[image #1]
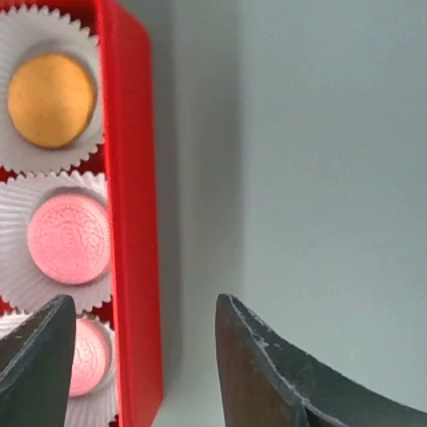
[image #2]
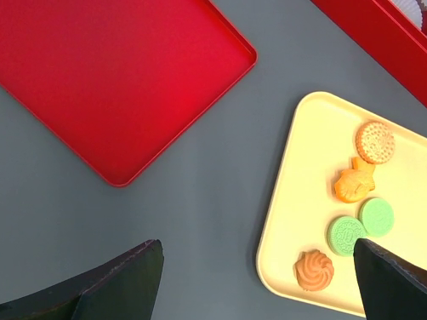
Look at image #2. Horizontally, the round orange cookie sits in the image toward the right.
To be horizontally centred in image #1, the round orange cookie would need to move right.
